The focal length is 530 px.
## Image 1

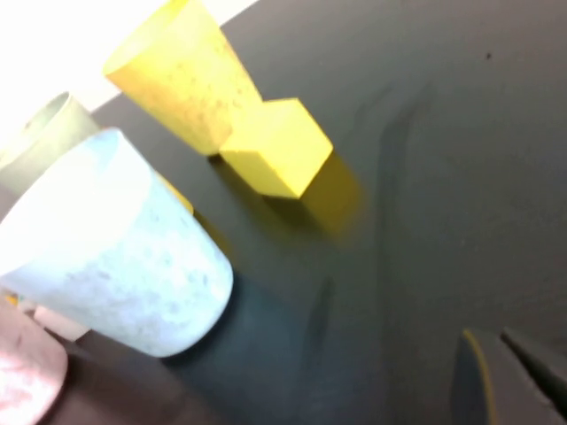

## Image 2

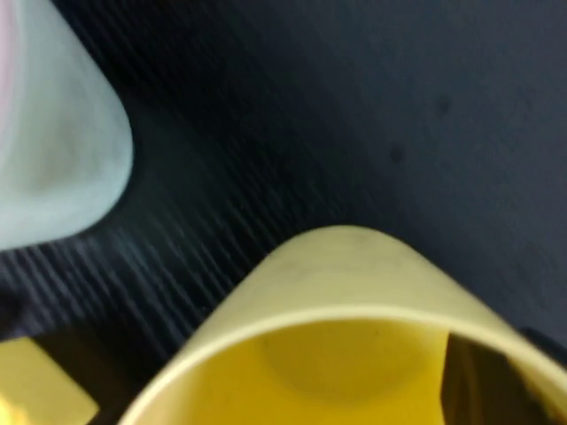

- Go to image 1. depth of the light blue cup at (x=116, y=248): 0.19 m
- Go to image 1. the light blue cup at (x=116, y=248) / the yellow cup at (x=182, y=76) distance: 0.15 m
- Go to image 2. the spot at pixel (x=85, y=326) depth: 0.19 m
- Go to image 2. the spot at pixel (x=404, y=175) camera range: 0.19 m
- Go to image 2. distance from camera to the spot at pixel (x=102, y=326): 0.19 m
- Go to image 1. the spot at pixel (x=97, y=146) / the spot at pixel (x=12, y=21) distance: 0.47 m
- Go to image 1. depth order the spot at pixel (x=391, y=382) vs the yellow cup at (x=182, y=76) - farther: the yellow cup at (x=182, y=76)
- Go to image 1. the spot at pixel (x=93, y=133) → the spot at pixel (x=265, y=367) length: 0.21 m
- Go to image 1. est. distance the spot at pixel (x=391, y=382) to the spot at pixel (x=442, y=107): 0.13 m
